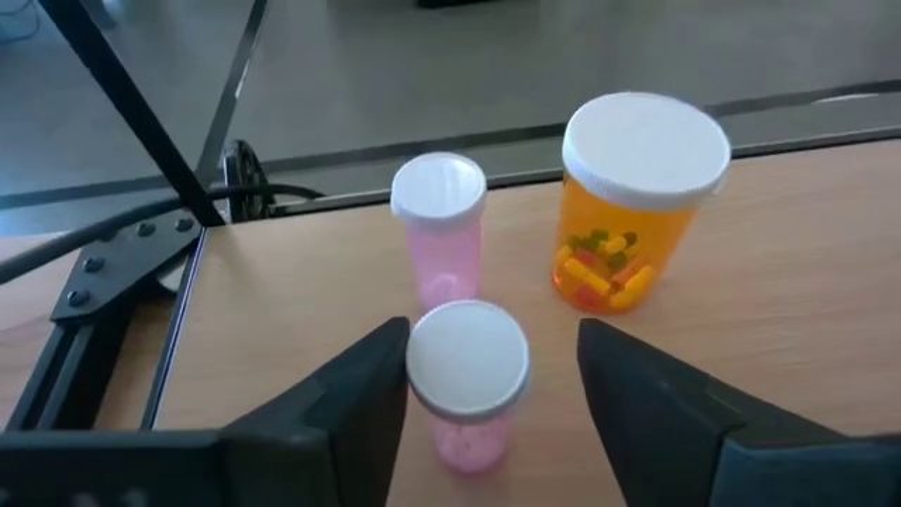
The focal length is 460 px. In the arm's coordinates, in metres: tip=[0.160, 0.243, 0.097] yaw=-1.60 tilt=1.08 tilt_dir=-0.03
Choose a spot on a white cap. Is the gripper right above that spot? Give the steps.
White cap: pixel (465, 380)
Spot straight below the gripper: (496, 337)
Error right in the image: about -0.008 m
Error up in the image: about -0.015 m
Image right, in the arm's axes = (cos(yaw), sin(yaw)) = (cos(-1.60), sin(-1.60)) = (-0.029, -1.000)
Image up, in the arm's axes = (-sin(yaw), cos(yaw)) = (1.000, -0.029)
Move = error right * image right + error up * image up = -0.008 * (-0.029, -1.000) + (-0.015) * (1.000, -0.029) = (-0.015, 0.008) m
New position = tip + move = (0.160, 0.243) + (-0.015, 0.008) = (0.145, 0.251) m
Length of the move = sqrt((-0.015)^2 + 0.008^2) = 0.017 m
Lined up (within 0.02 m)? 0.017 < 0.02, so yes
